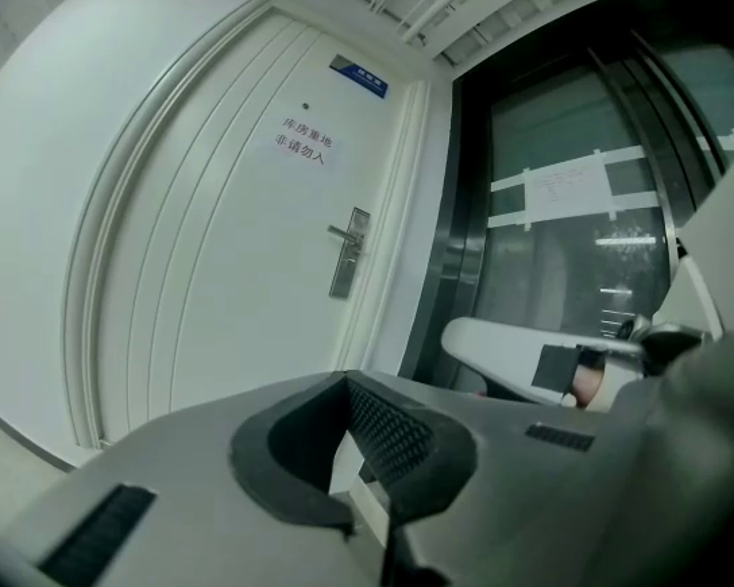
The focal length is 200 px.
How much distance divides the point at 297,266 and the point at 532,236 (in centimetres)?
85.5

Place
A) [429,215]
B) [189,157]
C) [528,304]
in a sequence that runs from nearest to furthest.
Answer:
1. [189,157]
2. [528,304]
3. [429,215]

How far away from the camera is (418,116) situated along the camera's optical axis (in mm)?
764

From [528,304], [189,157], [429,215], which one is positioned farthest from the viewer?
[429,215]

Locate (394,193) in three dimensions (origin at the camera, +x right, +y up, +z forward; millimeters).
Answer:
(115, 391, 743)

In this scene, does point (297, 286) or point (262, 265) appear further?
point (297, 286)

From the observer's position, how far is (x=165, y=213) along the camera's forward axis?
41.0cm

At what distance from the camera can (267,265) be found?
590 millimetres

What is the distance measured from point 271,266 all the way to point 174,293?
317mm

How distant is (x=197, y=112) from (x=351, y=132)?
1.901 feet

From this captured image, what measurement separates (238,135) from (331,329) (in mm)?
753

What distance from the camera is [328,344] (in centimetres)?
72.1

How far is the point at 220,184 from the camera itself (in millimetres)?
480

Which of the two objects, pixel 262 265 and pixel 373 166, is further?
pixel 373 166

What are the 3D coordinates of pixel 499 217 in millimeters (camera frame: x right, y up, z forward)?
(573, 308, 760)

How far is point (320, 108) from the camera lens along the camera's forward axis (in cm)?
58.8

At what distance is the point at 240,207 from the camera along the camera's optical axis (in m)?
0.524

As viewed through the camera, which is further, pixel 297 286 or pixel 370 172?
pixel 370 172

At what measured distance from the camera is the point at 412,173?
763 millimetres

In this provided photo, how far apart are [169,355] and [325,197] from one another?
0.746m

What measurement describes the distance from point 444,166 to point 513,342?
108.4cm

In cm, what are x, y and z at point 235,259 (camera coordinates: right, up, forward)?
(-40.0, 9.7, 53.9)

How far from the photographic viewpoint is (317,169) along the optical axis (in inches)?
24.56
